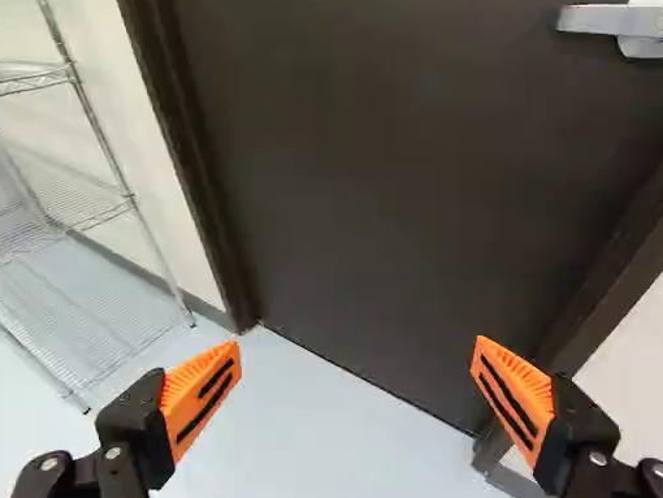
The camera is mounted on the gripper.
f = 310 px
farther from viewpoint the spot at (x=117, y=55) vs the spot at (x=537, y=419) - The spot at (x=117, y=55)
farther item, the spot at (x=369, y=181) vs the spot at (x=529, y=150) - The spot at (x=369, y=181)
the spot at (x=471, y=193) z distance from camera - 19.4 in
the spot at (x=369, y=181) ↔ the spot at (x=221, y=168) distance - 16.3 in
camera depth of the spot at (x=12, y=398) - 38.1 in
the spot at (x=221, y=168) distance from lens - 31.8 in
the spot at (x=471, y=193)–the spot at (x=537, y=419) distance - 17.2 in
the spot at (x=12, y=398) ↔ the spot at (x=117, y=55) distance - 42.2 in
